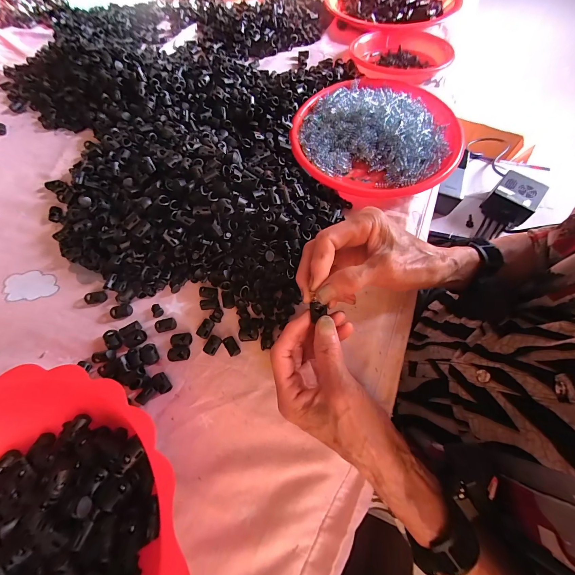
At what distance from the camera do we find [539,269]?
29.4 cm

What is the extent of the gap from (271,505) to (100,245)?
1.066 feet

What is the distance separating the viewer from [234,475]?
248 millimetres

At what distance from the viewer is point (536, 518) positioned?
209 millimetres

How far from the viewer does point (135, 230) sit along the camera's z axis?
11.62 inches

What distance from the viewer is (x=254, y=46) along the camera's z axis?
481 mm

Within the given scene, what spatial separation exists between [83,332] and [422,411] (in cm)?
40.5

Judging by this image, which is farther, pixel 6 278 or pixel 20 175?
pixel 20 175

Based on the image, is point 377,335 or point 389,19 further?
point 389,19

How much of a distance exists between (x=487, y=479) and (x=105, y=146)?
1.770 ft

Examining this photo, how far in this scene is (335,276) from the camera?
0.705 ft

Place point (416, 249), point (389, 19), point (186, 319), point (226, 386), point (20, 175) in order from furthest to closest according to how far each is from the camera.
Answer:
point (389, 19), point (20, 175), point (186, 319), point (226, 386), point (416, 249)

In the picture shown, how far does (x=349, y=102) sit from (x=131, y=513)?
51.0 centimetres

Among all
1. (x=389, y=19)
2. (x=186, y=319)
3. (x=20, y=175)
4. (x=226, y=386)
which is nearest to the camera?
(x=226, y=386)

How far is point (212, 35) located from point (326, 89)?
0.302 meters

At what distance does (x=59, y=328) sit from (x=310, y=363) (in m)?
0.280

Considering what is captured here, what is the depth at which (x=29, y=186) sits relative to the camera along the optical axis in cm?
39.5

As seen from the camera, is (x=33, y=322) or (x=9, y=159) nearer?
(x=33, y=322)

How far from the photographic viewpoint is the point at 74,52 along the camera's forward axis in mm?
422

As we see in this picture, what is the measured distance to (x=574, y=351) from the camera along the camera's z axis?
0.216 m

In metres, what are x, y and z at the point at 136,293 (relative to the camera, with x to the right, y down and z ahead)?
(-0.172, 0.006, 0.312)

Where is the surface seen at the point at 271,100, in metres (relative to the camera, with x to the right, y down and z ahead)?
(-0.023, -0.278, 0.392)

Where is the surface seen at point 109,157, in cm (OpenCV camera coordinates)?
(-23.1, -16.9, 35.0)
